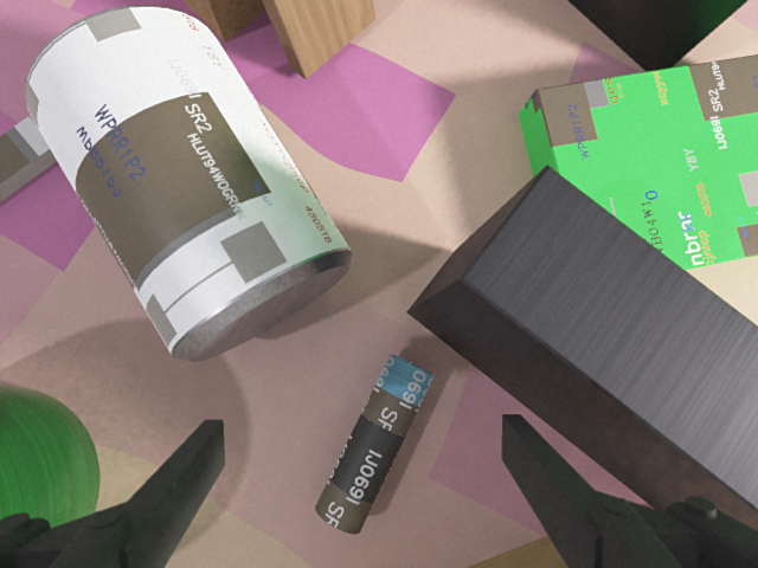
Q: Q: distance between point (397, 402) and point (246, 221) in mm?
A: 94
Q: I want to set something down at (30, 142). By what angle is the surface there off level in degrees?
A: 0
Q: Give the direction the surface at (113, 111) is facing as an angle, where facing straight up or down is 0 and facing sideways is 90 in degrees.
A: 11
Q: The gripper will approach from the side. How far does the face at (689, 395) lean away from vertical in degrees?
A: 90
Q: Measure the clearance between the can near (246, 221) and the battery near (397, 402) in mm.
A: 38
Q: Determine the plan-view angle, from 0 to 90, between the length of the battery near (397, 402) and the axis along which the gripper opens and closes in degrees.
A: 63
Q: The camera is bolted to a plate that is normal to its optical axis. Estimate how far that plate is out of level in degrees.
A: 9
